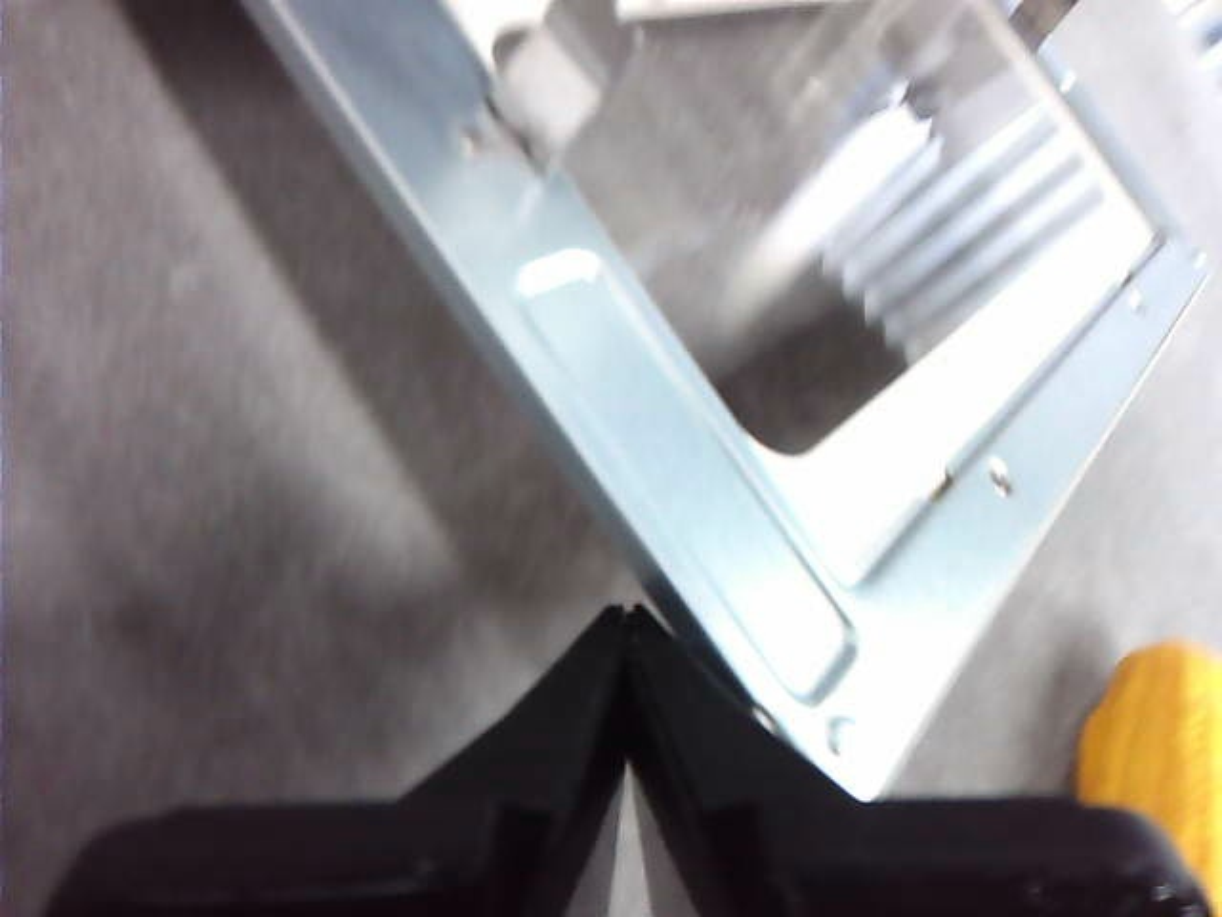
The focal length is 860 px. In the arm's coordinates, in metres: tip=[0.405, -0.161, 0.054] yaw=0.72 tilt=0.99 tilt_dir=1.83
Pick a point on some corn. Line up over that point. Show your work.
Corn: at (1152, 740)
Going straight down, the gripper lands at: (632, 668)
Error right in the picture: about 0.176 m
Error up in the picture: about 0.010 m (measured parallel to the ground, though from here the point appears below the landing spot)
Picture right, in the arm's axes = (cos(yaw), sin(yaw)) = (cos(0.72), sin(0.72)) = (0.752, 0.659)
Picture up, in the arm's axes = (-sin(yaw), cos(yaw)) = (-0.659, 0.752)
Move = error right * picture right + error up * picture up = 0.176 * (0.752, 0.659) + 0.010 * (-0.659, 0.752) = (0.126, 0.124) m
Target = tip + move = (0.405, -0.161) + (0.126, 0.124) = (0.531, -0.037) m
Length of the move = sqrt(0.126^2 + 0.124^2) = 0.177 m
Already lined up (within 0.02 m)? 0.177 >= 0.02, so no
